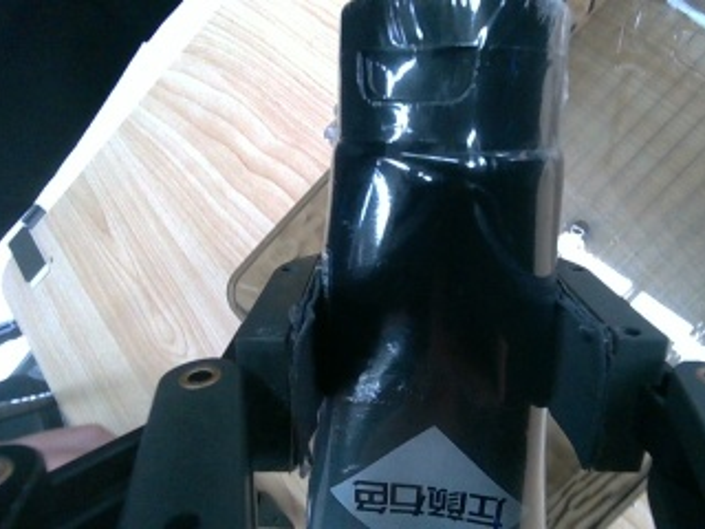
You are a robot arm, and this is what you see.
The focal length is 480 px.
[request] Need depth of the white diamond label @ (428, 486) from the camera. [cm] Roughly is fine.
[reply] 8 centimeters
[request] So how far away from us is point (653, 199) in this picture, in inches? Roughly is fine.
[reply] 8 inches
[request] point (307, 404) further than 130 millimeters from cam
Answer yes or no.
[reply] No
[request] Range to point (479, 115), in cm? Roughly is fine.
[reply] 7 centimeters
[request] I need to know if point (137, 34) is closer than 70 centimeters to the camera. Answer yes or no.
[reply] No
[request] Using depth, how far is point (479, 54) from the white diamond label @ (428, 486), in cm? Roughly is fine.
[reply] 7 centimeters
